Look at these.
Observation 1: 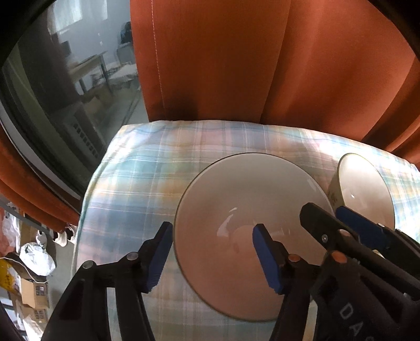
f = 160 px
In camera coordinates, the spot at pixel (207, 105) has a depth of 9.2 inches.
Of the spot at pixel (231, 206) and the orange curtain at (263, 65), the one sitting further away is the orange curtain at (263, 65).
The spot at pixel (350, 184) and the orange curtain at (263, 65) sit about 7.6 inches from each other.
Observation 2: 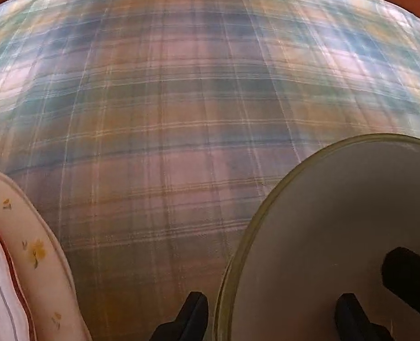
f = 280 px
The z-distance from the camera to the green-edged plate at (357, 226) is 3.9 inches.
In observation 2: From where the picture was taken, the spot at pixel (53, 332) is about 3.5 inches away.
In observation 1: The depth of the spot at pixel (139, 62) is 6.9 inches.
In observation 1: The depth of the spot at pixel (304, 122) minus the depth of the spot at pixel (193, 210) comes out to 5.9 inches.
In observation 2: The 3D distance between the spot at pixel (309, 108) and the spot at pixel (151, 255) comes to 6.5 inches.
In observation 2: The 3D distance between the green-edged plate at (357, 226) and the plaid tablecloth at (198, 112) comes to 5.5 inches.
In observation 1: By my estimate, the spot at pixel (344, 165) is 5.6 inches from the camera.
